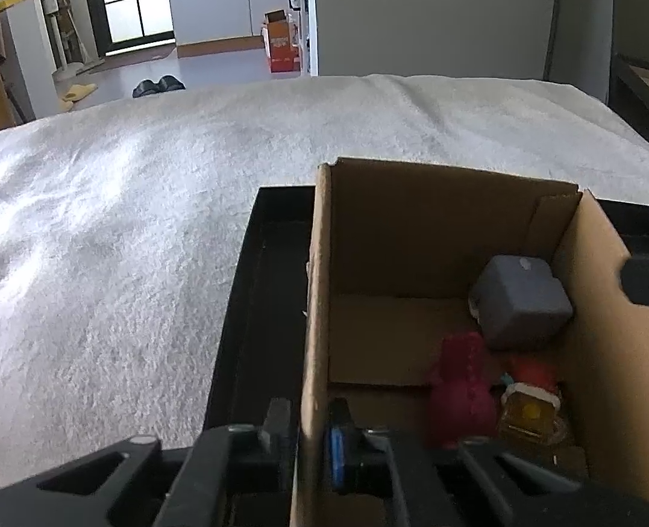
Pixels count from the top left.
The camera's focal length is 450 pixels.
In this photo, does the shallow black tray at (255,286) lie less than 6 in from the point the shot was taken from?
No
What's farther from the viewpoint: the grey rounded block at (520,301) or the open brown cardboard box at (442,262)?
It's the open brown cardboard box.
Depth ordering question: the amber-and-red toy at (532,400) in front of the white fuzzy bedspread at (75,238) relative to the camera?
Yes
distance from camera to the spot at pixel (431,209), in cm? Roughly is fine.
Roughly 22 cm.
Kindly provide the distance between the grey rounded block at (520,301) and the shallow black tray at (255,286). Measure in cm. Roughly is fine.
About 15 cm, straight-line.
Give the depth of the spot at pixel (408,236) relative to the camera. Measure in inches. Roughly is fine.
Around 9 in.
